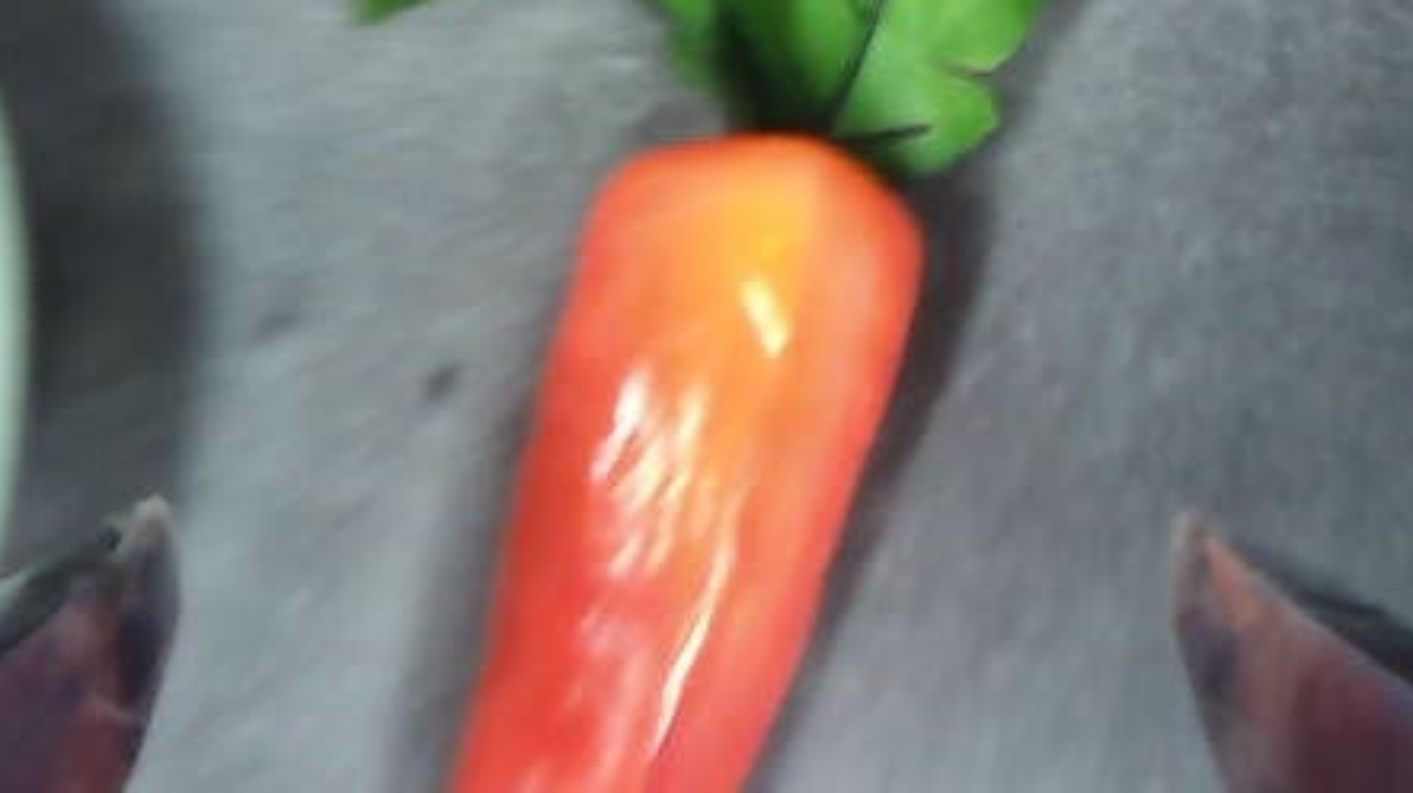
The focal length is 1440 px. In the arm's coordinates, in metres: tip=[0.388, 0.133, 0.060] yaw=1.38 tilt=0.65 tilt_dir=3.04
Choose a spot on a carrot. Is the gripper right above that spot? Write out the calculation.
Carrot: pixel (676, 439)
Where the gripper would land: (691, 568)
Gap right in the image ~ -0.001 m
Gap up in the image ~ 0.013 m
Image right, in the arm's axes = (cos(yaw), sin(yaw)) = (cos(1.38), sin(1.38)) = (0.190, 0.982)
Image up, in the arm's axes = (-sin(yaw), cos(yaw)) = (-0.982, 0.190)
Move = gap right * image right + gap up * image up = -0.001 * (0.190, 0.982) + 0.013 * (-0.982, 0.190) = (-0.013, 0.001) m
New position = tip + move = (0.388, 0.133) + (-0.013, 0.001) = (0.375, 0.134) m
Distance to move = sqrt((-0.013)**2 + 0.001**2) = 0.013 m
Lined up (within 0.02 m)? 0.013 < 0.02, so yes
